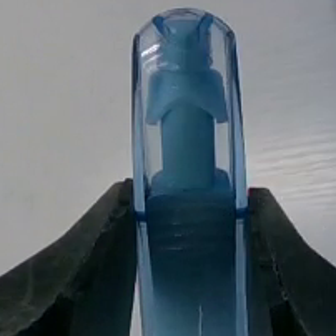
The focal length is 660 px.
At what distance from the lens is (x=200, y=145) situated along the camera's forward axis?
0.13 m

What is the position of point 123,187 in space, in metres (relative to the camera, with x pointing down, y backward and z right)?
(0.004, -0.147, -0.010)

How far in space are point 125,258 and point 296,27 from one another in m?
0.24

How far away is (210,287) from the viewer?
0.13 m

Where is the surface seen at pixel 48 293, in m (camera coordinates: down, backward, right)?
(0.016, -0.088, -0.015)

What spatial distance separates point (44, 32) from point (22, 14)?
0.02 metres

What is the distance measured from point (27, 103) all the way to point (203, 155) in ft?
1.01

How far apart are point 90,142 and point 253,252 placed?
296 millimetres

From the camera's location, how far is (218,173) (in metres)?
0.13

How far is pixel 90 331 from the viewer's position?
90 millimetres

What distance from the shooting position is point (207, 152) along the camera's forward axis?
0.13 metres

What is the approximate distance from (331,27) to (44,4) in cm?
18.4

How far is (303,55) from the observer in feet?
1.07

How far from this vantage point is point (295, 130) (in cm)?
33.0

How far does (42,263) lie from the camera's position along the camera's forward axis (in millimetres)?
100

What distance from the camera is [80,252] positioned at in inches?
4.11

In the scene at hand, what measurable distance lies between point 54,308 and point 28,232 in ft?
1.13

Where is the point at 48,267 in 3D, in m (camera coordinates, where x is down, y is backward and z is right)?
(0.014, -0.098, -0.017)
